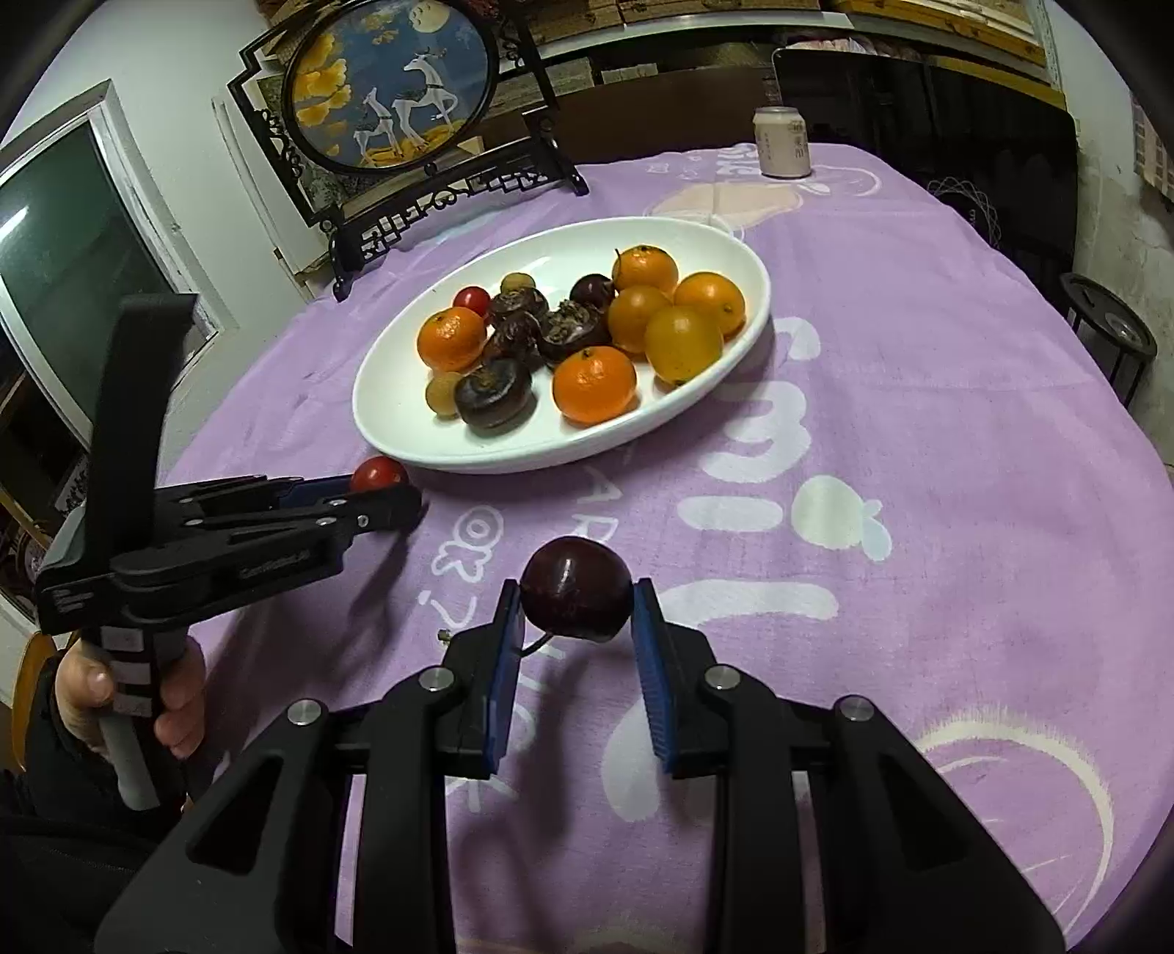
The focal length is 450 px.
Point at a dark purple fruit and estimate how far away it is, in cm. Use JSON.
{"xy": [576, 596], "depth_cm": 10.9}
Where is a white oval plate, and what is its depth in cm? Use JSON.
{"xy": [381, 419], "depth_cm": 23.9}
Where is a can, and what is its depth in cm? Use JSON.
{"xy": [783, 140], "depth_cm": 36.5}
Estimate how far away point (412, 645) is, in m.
0.167
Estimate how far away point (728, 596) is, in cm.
14.4
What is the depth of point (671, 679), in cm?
7.8
